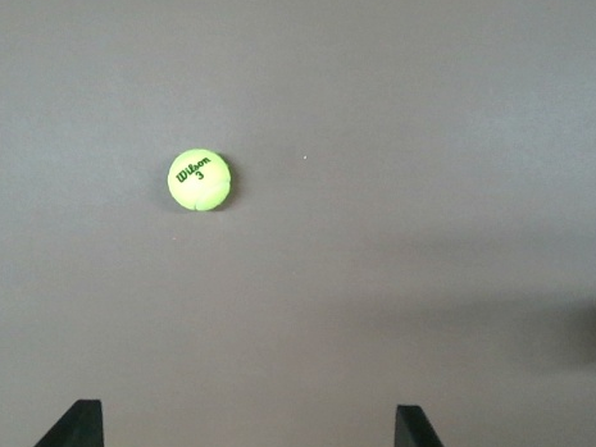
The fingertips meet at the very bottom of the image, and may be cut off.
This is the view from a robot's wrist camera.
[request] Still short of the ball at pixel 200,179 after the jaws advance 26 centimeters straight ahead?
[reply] Yes
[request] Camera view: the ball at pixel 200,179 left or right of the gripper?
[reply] left
